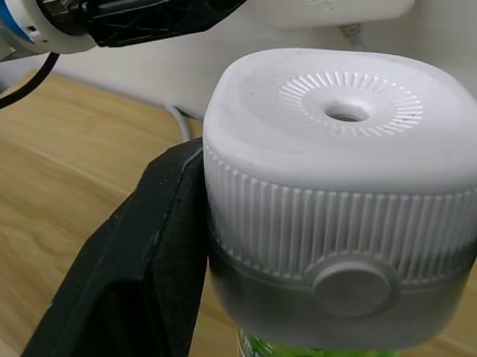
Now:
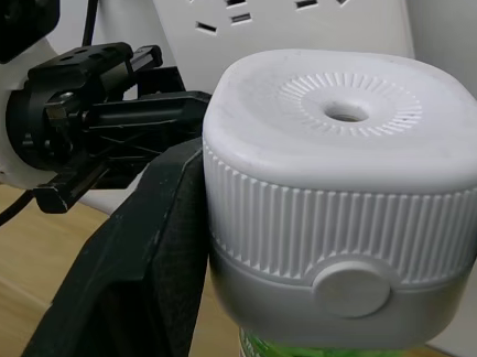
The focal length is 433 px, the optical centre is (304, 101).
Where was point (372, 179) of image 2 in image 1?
moved
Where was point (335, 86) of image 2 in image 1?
moved
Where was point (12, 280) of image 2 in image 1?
[55, 156]
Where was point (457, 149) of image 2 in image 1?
on the gripper
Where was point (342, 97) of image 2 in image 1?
moved
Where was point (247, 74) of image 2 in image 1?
on the gripper
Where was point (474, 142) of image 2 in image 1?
on the gripper
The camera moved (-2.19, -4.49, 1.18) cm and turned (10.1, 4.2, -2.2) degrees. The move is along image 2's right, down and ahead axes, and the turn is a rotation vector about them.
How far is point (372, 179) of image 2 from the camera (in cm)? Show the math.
Same point in image 1: it moved, so can't triangulate
Estimated depth ≈ 6.5 cm
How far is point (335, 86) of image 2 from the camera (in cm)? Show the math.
Same point in image 1: it moved, so can't triangulate
Estimated depth ≈ 10.0 cm
